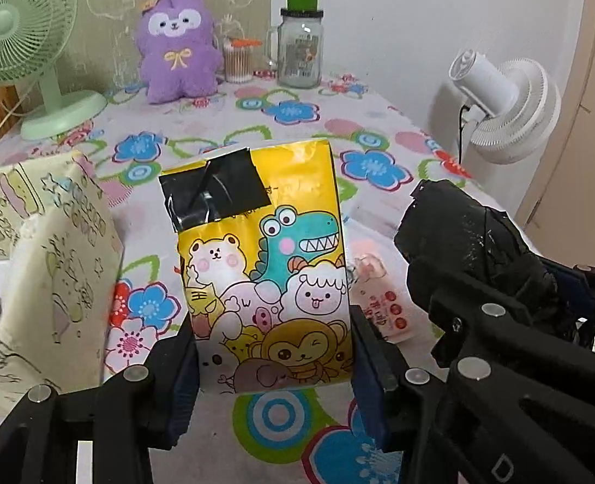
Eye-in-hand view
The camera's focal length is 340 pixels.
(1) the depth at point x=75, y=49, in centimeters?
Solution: ~46.7 centimeters
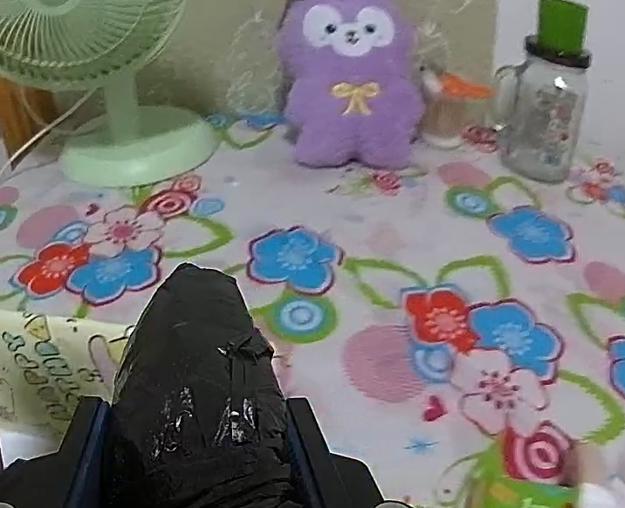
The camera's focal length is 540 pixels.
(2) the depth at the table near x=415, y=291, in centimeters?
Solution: ~38.4 centimeters
